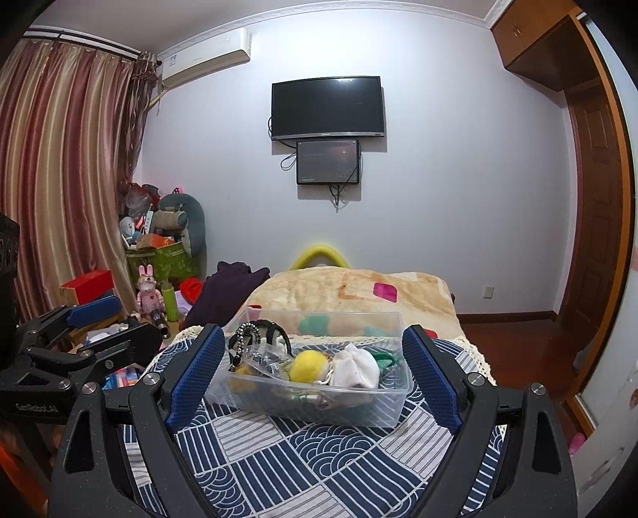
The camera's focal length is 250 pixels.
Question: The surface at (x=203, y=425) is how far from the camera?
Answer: Approx. 0.24 metres

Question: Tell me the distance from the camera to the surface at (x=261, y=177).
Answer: Approx. 1.60 metres

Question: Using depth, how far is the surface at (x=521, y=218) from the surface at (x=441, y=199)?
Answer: Approx. 0.70 metres

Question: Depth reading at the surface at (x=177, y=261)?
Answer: Approx. 1.55 metres

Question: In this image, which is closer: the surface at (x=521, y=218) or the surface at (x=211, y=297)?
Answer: The surface at (x=211, y=297)

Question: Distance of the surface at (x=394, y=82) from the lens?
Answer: Approx. 1.24 metres

